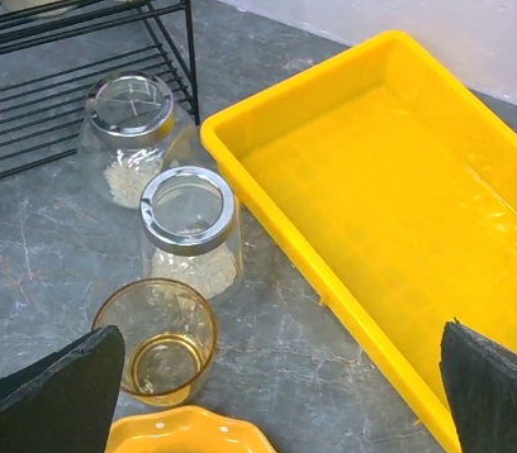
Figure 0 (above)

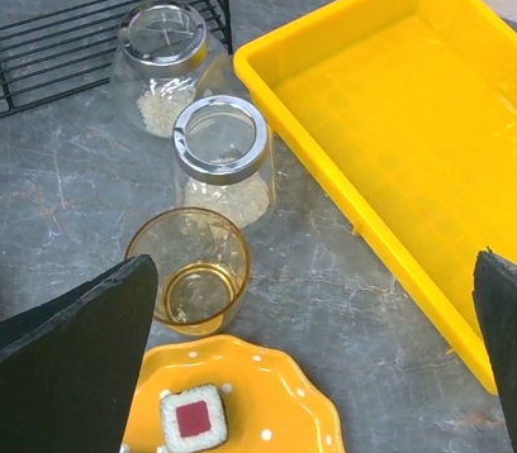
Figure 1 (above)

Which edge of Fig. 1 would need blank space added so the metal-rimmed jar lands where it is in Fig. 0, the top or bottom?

top

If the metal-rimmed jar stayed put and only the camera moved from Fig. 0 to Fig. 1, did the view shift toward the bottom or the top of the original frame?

the bottom

